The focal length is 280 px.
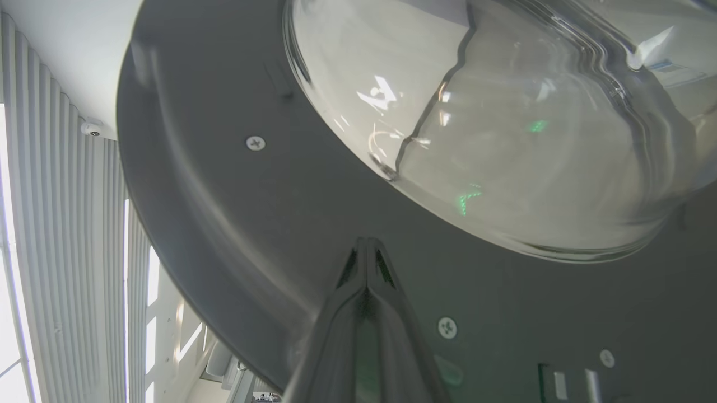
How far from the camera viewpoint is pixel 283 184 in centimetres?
11.6

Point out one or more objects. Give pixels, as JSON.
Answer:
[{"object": "clear glass bowl", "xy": [504, 112]}, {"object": "door", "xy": [224, 224]}]

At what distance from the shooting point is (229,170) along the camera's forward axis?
0.368ft

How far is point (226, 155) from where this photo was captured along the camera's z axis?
11.3 centimetres

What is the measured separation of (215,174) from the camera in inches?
4.37

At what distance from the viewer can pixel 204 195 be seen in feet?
0.36

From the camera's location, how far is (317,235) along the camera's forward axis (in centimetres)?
11.6

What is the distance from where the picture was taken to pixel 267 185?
114 mm
